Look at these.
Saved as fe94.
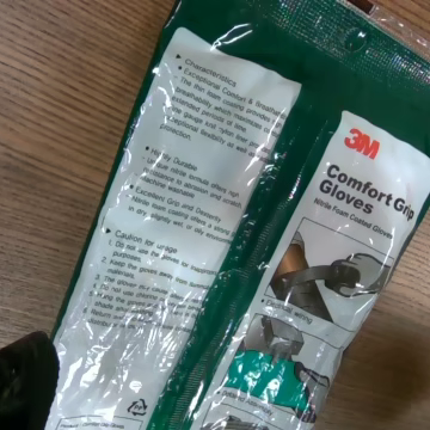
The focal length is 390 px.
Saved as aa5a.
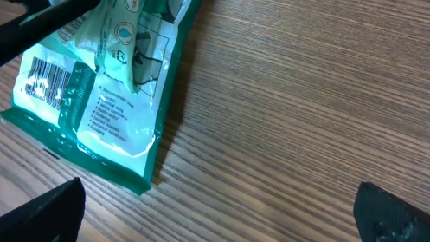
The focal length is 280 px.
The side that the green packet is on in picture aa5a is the left.
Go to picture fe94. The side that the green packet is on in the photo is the right.
